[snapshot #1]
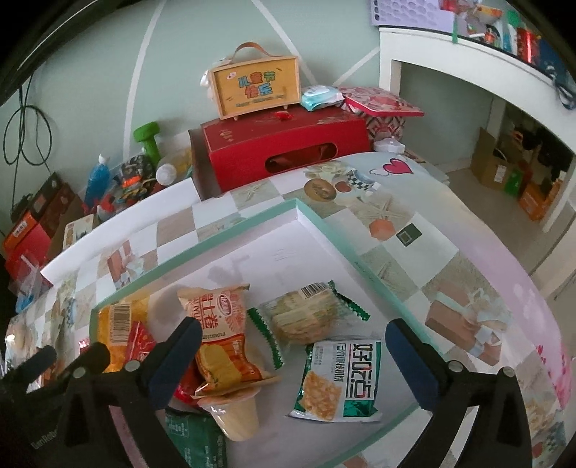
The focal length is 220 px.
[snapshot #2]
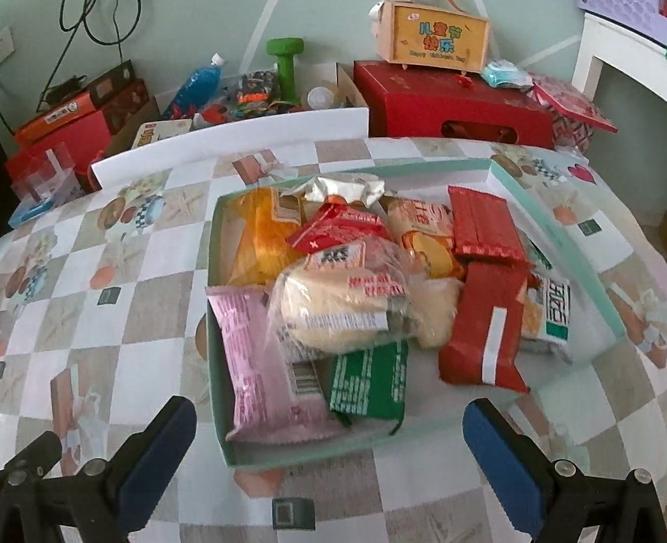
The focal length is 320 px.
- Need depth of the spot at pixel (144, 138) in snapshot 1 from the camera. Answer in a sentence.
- The depth is 392mm.
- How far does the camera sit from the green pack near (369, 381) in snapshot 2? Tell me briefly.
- About 167mm.
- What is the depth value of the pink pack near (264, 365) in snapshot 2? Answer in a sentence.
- It's about 163mm away.
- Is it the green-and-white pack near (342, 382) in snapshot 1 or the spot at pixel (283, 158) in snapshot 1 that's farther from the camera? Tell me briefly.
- The spot at pixel (283, 158) in snapshot 1, by depth.
